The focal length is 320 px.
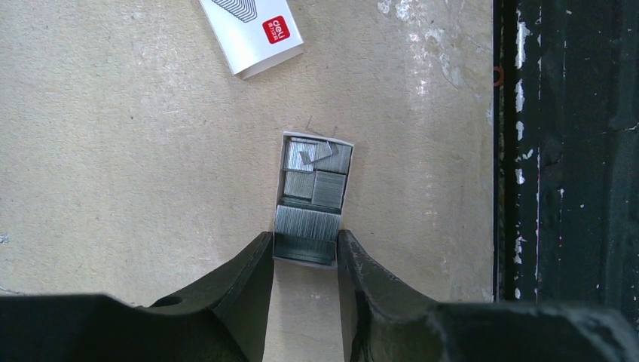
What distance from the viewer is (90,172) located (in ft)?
0.477

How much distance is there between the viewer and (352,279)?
3.69 inches

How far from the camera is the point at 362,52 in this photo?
139 millimetres

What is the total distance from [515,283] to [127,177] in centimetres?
18.9

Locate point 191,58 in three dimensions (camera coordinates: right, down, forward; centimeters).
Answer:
(-5.7, -5.4, 13.8)

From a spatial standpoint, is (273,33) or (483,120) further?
(483,120)

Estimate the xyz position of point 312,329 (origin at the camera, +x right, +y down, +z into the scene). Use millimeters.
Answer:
(-6, 72, 159)

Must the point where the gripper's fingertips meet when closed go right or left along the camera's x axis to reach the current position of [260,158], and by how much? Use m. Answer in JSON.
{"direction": "left", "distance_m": 0.021}

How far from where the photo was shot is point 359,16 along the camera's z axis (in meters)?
0.137

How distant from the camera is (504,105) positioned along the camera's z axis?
0.469 ft

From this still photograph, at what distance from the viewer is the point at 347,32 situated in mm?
138

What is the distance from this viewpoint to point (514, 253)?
15.3 centimetres

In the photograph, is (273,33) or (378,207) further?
(378,207)

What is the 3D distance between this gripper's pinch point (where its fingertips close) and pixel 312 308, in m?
0.037

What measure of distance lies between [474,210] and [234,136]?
0.115m

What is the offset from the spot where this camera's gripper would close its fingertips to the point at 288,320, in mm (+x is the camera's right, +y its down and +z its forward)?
(-10, 42, 10)

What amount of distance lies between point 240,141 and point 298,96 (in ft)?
0.107

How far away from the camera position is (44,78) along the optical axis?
139mm

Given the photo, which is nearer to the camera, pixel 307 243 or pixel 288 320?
pixel 307 243

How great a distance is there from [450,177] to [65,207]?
0.584 feet

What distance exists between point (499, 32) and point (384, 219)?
0.313 ft

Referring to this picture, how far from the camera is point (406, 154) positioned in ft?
0.481

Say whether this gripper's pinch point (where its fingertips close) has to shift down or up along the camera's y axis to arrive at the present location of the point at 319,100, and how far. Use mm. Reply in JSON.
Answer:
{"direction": "up", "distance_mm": 61}

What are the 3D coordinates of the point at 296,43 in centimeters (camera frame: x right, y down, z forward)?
(-1.1, -5.4, 12.3)

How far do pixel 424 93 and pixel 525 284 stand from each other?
0.103m
